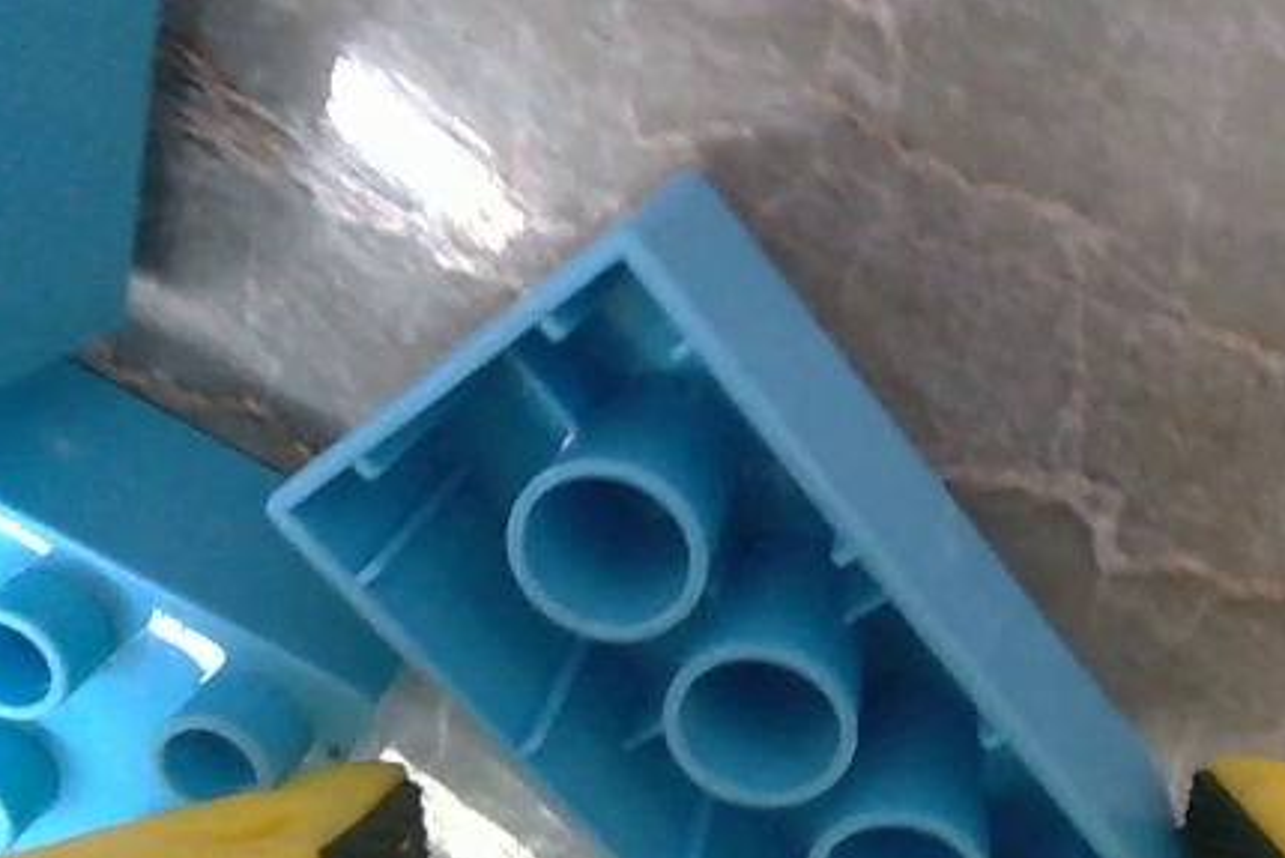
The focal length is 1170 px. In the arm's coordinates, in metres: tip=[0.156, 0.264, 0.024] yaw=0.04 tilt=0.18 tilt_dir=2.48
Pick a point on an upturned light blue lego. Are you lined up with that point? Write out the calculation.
Upturned light blue lego: pixel (787, 710)
Where the gripper would land: (802, 809)
Offset right in the picture ≈ 0.001 m
Offset up in the picture ≈ 0.014 m
Picture right, in the arm's axes = (cos(yaw), sin(yaw)) = (cos(0.04), sin(0.04)) = (0.999, 0.040)
Picture up, in the arm's axes = (-sin(yaw), cos(yaw)) = (-0.040, 0.999)
Move = offset right × picture right + offset up × picture up = 0.001 × (0.999, 0.040) + 0.014 × (-0.040, 0.999) = (0.000, 0.014) m
New position = tip + move = (0.156, 0.264) + (0.000, 0.014) = (0.156, 0.278) m
Length of the move = √(0.000² + 0.014²) = 0.014 m
Lined up (within 0.02 m)? 0.014 < 0.02, so yes
